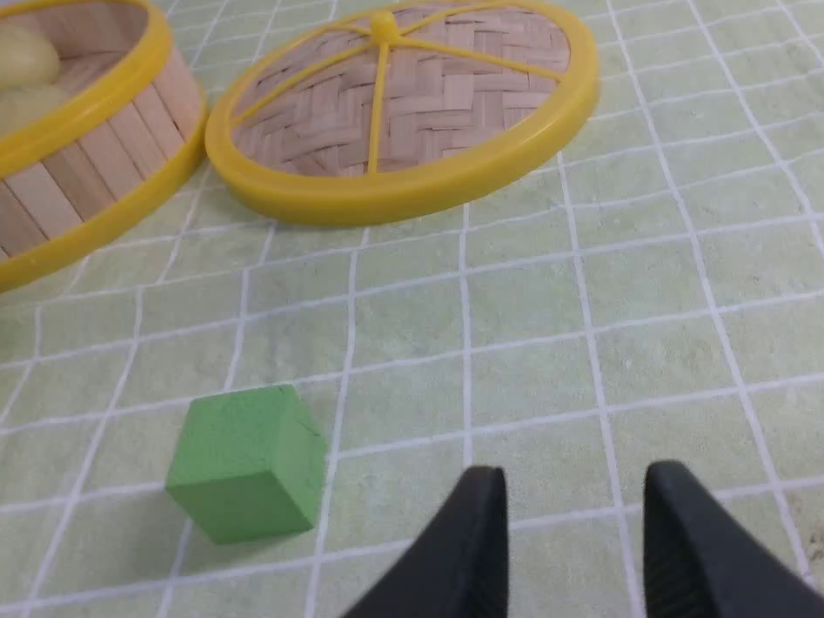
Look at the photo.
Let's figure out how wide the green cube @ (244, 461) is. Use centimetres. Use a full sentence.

The green cube @ (244, 461) is approximately 4.8 cm in width.

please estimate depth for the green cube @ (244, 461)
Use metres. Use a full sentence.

The depth of the green cube @ (244, 461) is 0.219 m.

